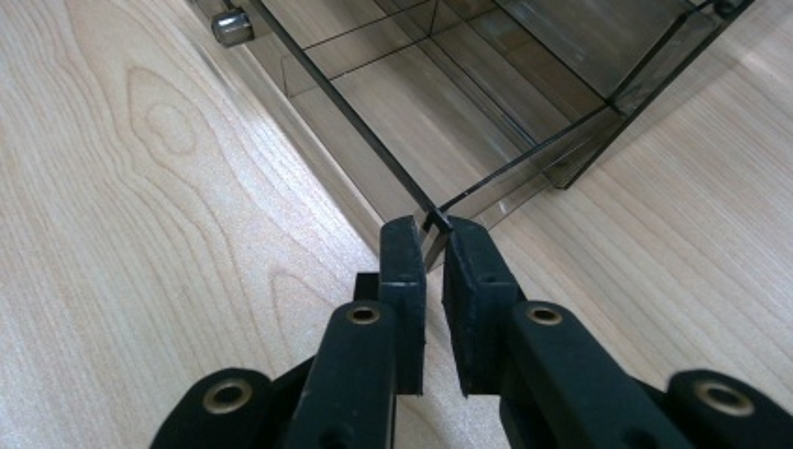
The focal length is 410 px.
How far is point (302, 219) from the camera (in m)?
0.131
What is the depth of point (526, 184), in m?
0.142
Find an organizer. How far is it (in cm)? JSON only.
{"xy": [464, 98], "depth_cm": 16.0}
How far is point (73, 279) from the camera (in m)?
0.115
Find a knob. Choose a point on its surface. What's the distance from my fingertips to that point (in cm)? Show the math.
Where the fingertips would meet: at (427, 247), depth ≈ 11.2 cm
Knob: at (232, 28), depth ≈ 12.4 cm
Forward = object depth - fingertip depth = 12.4 - 11.2 = 1.2 cm
Right of the fingertips ≈ -5.9 cm
Down from the fingertips ≈ -6.7 cm
Total distance = √(forward² + right² + down²) = √(1.2² + (-5.9)² + (-6.7)²) = 9.0 cm
